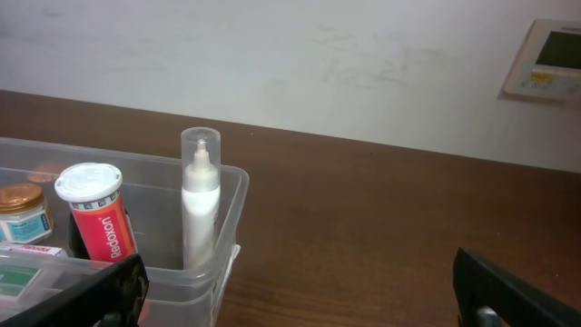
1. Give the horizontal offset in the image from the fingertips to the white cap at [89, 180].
Left 124 mm
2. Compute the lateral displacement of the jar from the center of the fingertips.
Left 253 mm
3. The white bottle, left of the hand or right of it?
Left
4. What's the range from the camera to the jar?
Around 279 mm
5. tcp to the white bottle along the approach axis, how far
Around 134 mm
